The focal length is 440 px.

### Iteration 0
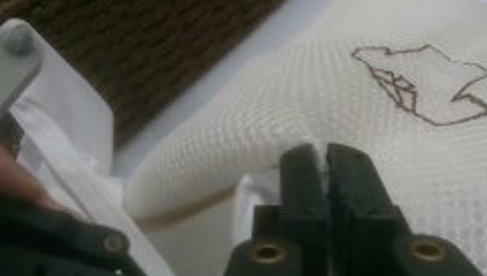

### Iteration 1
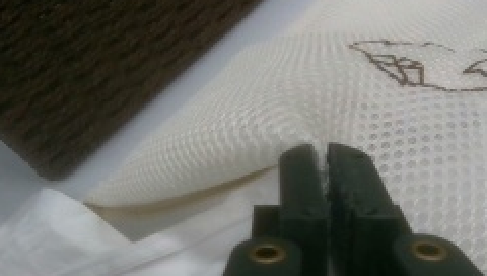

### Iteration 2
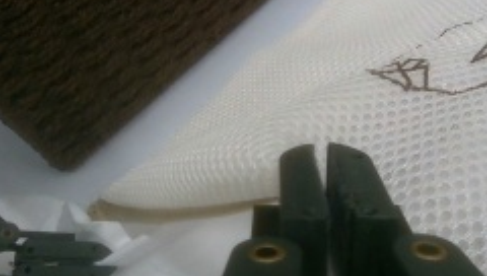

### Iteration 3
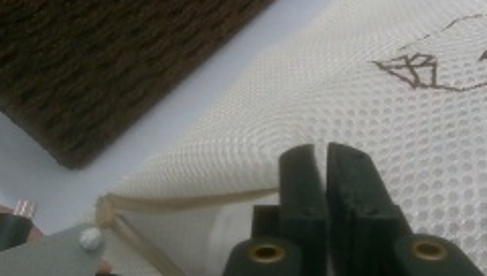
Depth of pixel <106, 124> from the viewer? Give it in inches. Depth: 10.7 inches.
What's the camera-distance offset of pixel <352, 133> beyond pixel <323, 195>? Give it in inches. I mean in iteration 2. Pixel <352, 133> sits 3.1 inches further back.
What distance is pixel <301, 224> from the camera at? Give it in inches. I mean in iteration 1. About 3.1 inches.
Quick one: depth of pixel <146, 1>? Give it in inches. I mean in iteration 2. 10.1 inches or so.
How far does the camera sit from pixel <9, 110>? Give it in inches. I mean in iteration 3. Somewhere near 9.3 inches.
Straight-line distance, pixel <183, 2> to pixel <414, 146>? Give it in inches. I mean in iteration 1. ~7.8 inches
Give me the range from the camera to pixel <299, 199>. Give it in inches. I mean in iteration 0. That's 3.3 inches.
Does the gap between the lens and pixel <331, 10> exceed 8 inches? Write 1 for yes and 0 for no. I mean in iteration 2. 1
